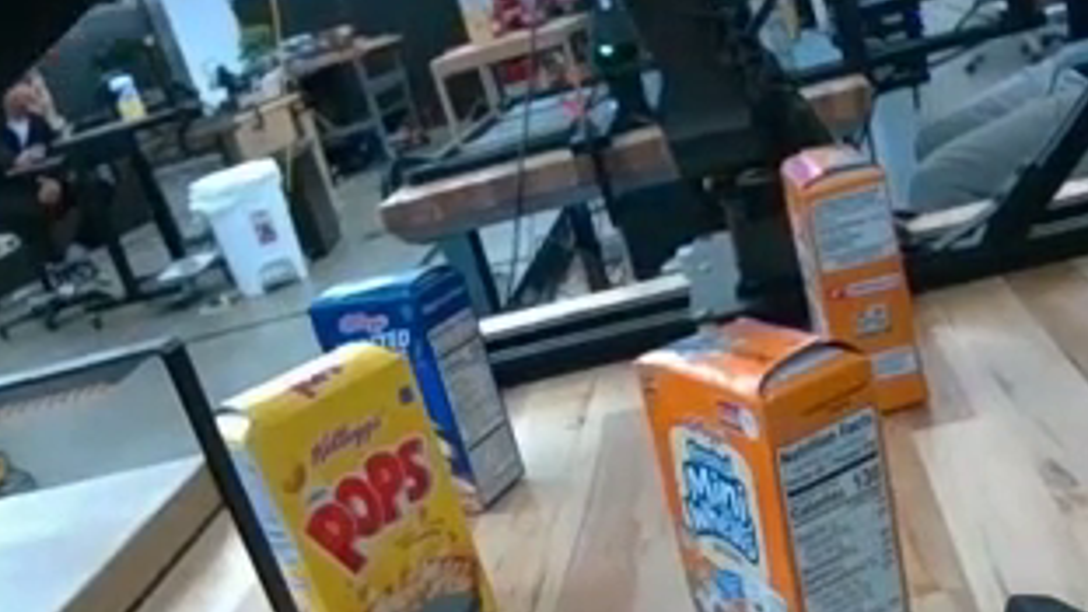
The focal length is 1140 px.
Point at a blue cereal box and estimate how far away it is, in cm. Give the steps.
Pixel: (404, 309)
Opposite edges: (363, 282), (517, 450)
Size in pixels = √((517 − 363)² + (450 − 282)²) = 228 px
Actual size ≈ 11.9 cm
Depth = focal length × actual size ÷ size in pixels = 1140 × 11.9 ÷ 228 = 59.5 cm
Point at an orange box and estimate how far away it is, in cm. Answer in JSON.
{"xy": [760, 389], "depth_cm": 31.6}
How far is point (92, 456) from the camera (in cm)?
381.4
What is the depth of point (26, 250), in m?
4.43
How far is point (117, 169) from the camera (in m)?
4.51
